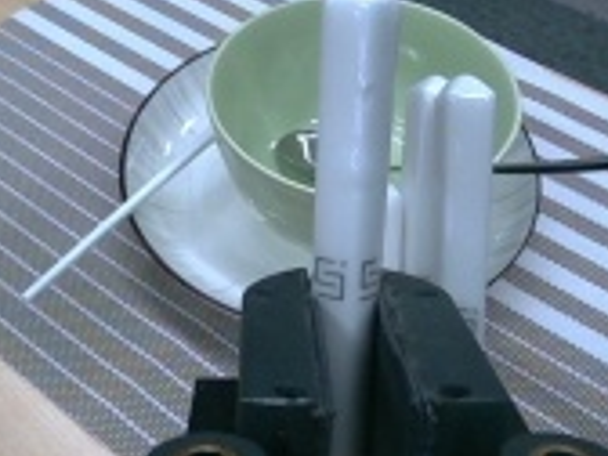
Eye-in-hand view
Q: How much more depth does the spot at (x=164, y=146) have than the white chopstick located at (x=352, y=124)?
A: Approximately 0.277m.
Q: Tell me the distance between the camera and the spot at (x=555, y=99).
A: Approximately 0.421m.
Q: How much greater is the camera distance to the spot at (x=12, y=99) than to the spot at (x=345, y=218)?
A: Approximately 0.318m.
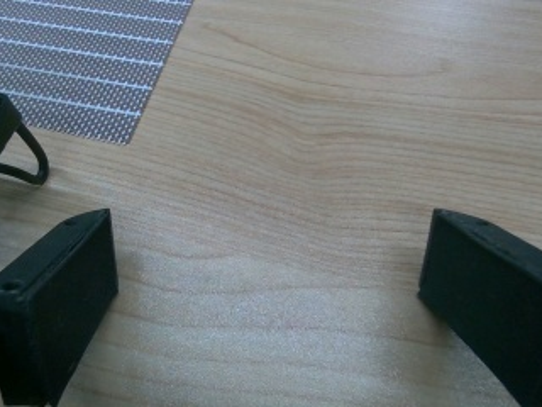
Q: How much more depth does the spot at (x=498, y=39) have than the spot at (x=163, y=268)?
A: Approximately 0.056m.
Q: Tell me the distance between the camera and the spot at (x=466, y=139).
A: Approximately 0.131m.
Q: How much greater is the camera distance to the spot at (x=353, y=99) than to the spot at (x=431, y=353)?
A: Approximately 0.039m.
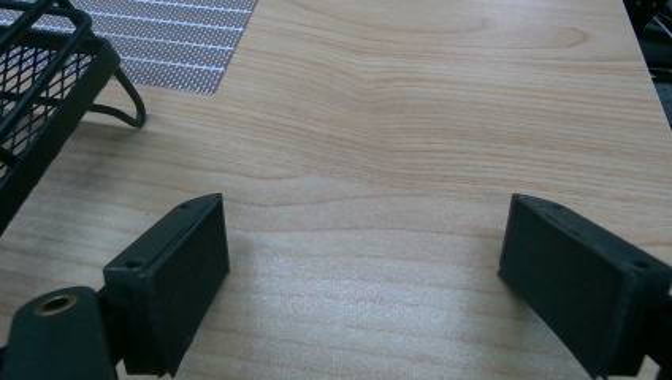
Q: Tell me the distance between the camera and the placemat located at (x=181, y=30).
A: Approximately 0.152m.
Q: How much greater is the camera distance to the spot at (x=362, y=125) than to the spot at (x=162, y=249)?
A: Approximately 0.064m.
